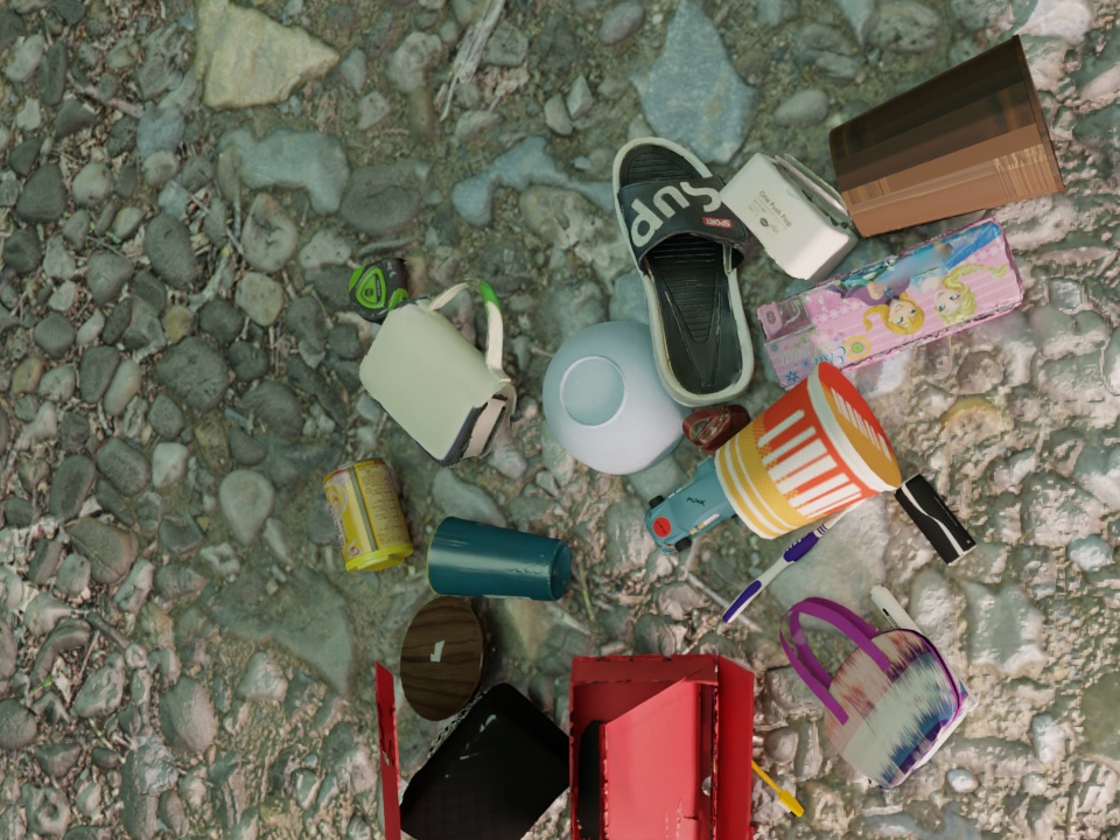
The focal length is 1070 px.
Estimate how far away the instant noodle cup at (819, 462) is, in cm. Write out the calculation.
Opposite edges: (731, 507), (874, 415)
True span ≈ 14.8 cm
Span in pixels = √((874 − 731)² + (507 − 415)²) = 170 px
Distance from the camera = focal length × true span / span in pixels = 1070 × 14.8 / 170 = 93.2 cm
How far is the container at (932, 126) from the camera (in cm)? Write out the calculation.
Opposite edges: (835, 178), (1044, 115)
True span ≈ 18.5 cm
Span in pixels = √((1044 − 835)² + (178 − 115)²) = 218 px
Distance from the camera = focal length × true span / span in pixels = 1070 × 18.5 / 218 = 90.8 cm
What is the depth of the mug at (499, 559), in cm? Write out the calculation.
Opposite edges: (427, 554), (572, 563)
True span ≈ 14.0 cm
Span in pixels = √((572 − 427)² + (563 − 554)²) = 145 px
Distance from the camera = focal length × true span / span in pixels = 1070 × 14.0 / 145 = 103.3 cm
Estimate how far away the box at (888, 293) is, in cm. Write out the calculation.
Opposite edges: (765, 352), (1014, 259)
True span ≈ 23.4 cm
Span in pixels = √((1014 − 765)² + (352 − 259)²) = 266 px
Distance from the camera = focal length × true span / span in pixels = 1070 × 23.4 / 266 = 94.1 cm
